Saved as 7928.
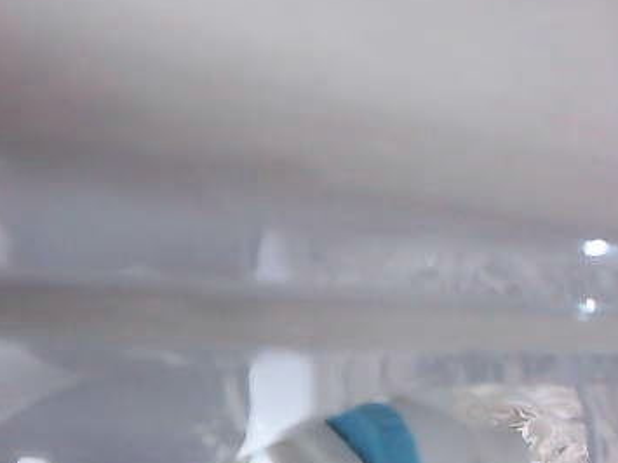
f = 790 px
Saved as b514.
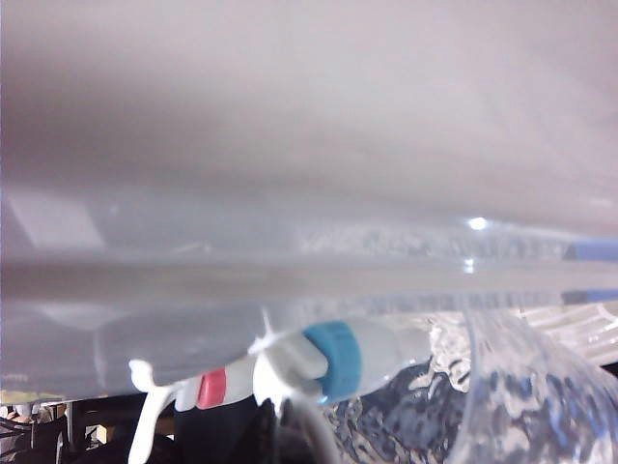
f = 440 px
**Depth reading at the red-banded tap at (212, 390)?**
20.6 cm

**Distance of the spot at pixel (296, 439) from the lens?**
8.2 cm

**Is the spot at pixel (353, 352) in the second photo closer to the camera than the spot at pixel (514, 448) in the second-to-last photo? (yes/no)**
Yes

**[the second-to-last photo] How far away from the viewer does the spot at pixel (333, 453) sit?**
13.9 cm

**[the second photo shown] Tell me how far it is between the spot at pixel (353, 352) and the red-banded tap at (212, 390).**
10.6 cm

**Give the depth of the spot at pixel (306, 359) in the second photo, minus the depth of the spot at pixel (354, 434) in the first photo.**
-2.1 cm

